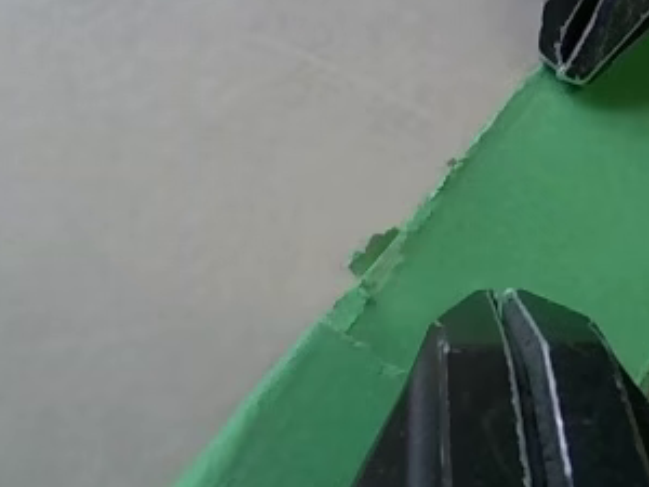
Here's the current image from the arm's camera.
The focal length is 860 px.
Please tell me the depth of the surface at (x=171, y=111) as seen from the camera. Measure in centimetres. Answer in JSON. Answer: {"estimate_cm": 12.6}
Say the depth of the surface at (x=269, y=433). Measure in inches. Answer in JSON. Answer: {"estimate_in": 3.8}
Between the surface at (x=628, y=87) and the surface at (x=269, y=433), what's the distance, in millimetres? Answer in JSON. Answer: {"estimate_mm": 71}
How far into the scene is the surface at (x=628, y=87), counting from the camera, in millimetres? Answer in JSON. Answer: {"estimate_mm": 120}
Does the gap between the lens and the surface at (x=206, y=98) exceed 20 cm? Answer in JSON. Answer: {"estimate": false}
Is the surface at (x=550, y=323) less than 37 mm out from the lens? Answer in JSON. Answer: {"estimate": false}
